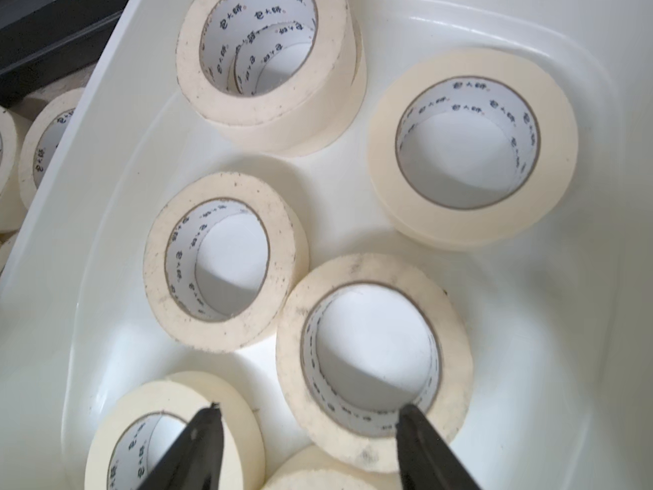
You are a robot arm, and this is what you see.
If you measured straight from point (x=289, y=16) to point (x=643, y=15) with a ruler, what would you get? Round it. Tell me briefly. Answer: The actual distance between point (x=289, y=16) and point (x=643, y=15) is close to 21 cm.
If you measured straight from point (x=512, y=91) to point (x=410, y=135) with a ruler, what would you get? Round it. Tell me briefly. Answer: The actual distance between point (x=512, y=91) and point (x=410, y=135) is close to 7 cm.
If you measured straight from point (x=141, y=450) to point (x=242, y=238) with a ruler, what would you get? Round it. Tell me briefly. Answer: The actual distance between point (x=141, y=450) and point (x=242, y=238) is close to 16 cm.
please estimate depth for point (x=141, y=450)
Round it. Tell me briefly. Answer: The camera sees point (x=141, y=450) at a depth of 24 cm.
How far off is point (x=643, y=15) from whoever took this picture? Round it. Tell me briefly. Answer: Looking through the camera, point (x=643, y=15) is about 19 cm away.
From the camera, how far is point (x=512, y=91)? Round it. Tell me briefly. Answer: From the lens, point (x=512, y=91) is about 21 cm away.
